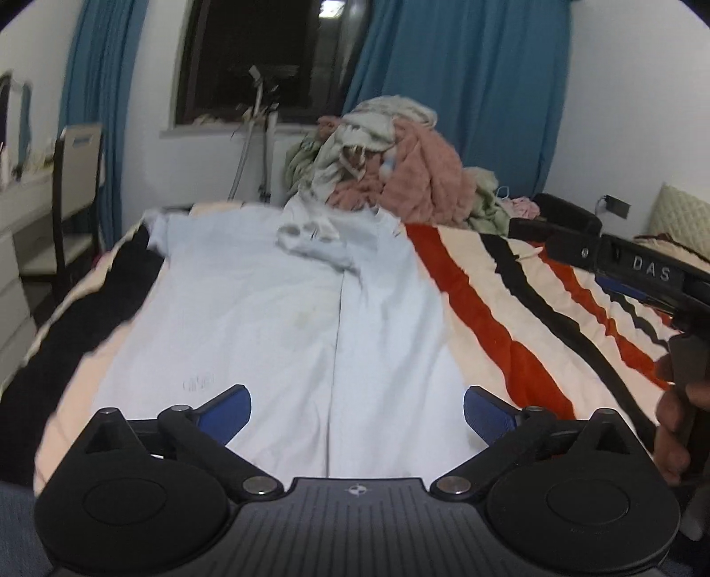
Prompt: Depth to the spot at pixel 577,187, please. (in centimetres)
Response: The camera is 168.1 cm from the spot at pixel 577,187.

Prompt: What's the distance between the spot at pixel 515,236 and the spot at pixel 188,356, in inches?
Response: 56.0 in or so.

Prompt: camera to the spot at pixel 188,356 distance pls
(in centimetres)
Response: Looks like 31.7 cm.

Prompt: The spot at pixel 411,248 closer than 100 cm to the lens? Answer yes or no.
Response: yes

